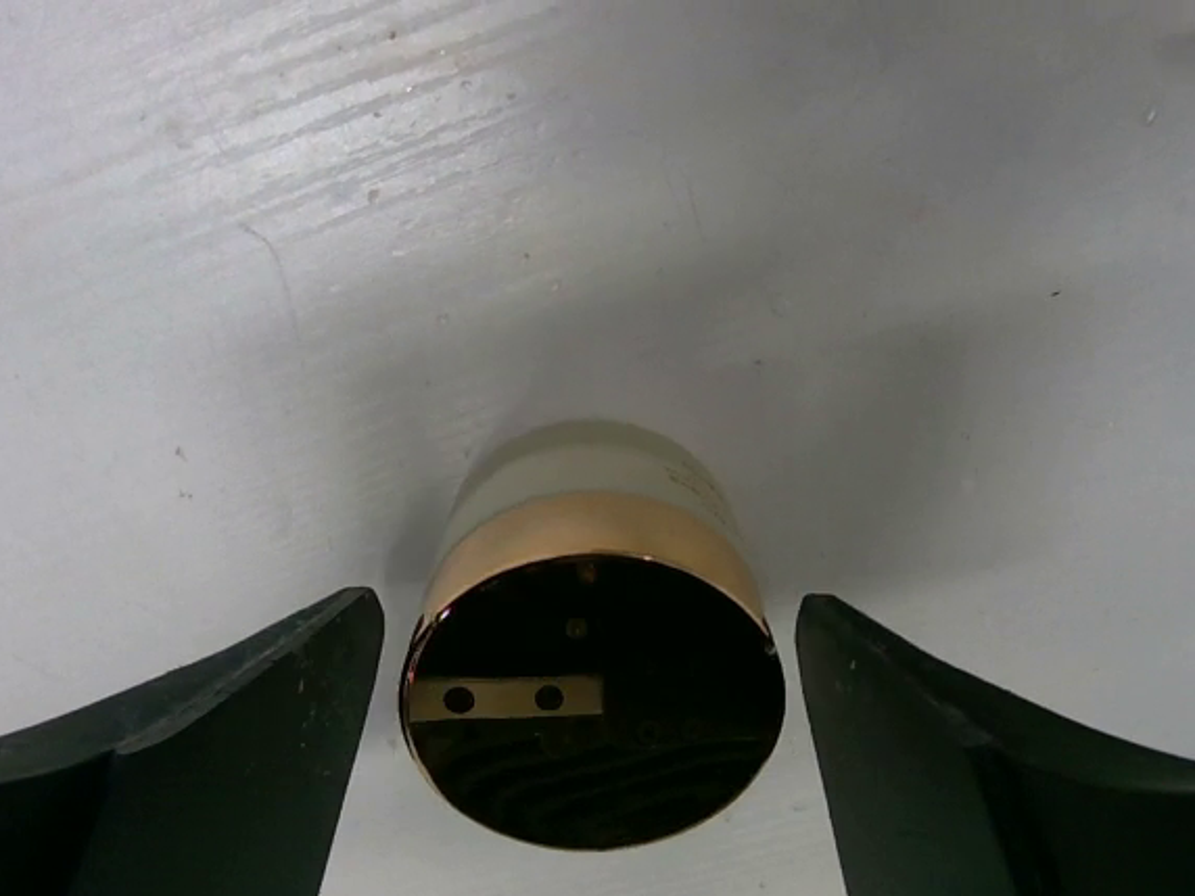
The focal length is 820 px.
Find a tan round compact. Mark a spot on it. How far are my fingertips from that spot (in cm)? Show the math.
Where the fingertips would meet: at (587, 608), depth: about 14.9 cm
Tan round compact: at (592, 690), depth: about 11.7 cm
Ahead = object depth - fingertip depth = 11.7 - 14.9 = -3.2 cm
Right of the fingertips: about 0.2 cm
Down from the fingertips: about 0.8 cm
Straight-line distance = sqrt(ahead^2 + right^2 + down^2) = sqrt((-3.2)^2 + 0.2^2 + 0.8^2) = 3.3 cm
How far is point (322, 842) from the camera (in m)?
0.124
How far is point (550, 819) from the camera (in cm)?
12.2
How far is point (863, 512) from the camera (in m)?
0.152
